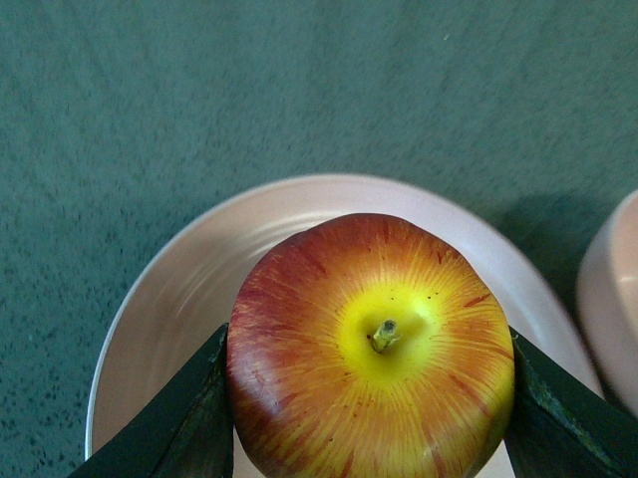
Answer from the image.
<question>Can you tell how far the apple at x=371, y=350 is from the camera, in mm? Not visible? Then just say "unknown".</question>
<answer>about 81 mm</answer>
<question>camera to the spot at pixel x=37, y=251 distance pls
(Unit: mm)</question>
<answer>about 194 mm</answer>
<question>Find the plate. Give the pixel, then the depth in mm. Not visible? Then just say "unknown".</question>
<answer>x=190, y=289, 175 mm</answer>
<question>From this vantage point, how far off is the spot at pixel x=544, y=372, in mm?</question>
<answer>about 77 mm</answer>
